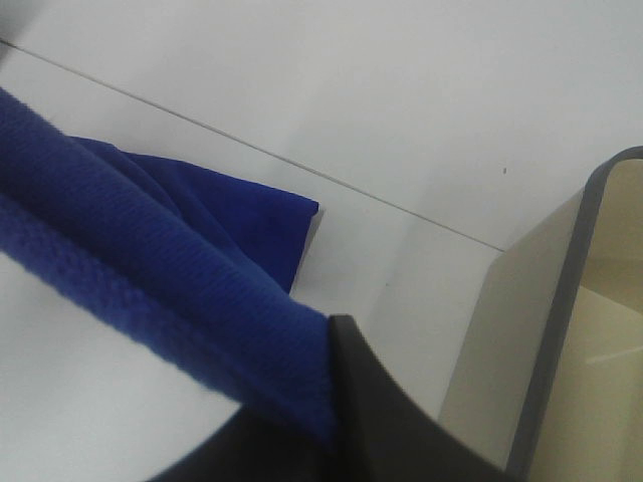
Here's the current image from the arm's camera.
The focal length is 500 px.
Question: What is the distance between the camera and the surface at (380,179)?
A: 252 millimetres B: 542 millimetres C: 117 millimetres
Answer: B

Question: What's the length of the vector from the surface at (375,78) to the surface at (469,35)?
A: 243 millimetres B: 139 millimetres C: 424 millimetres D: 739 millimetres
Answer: B

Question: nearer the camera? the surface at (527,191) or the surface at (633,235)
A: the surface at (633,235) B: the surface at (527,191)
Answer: A

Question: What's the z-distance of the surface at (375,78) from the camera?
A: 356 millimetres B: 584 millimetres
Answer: B

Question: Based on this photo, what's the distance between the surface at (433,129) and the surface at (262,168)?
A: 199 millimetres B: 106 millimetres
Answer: A

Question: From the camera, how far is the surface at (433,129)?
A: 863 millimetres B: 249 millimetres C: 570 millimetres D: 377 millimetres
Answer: C

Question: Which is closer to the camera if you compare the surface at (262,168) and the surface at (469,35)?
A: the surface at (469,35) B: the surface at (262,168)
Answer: B

